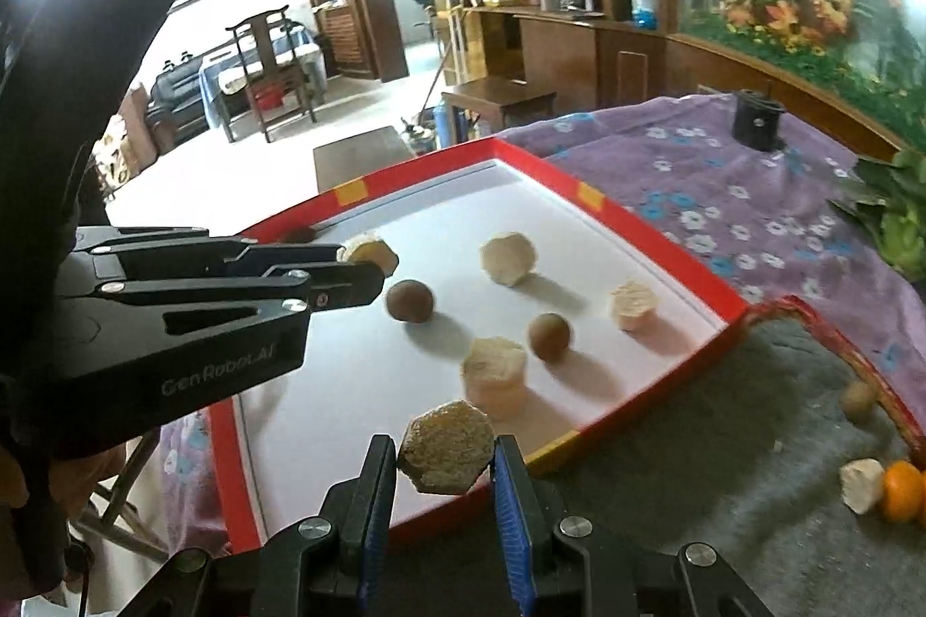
Width across the brown round fruit located at (x=410, y=300), please.
25 mm

Width across the hexagonal biscuit located at (x=448, y=443), please.
24 mm

For this image, determine the depth of the red-rimmed white tray.
194 mm

Compare the depth of the hexagonal biscuit located at (x=448, y=443) and the brown round fruit located at (x=410, y=300). Which is farther?
the brown round fruit

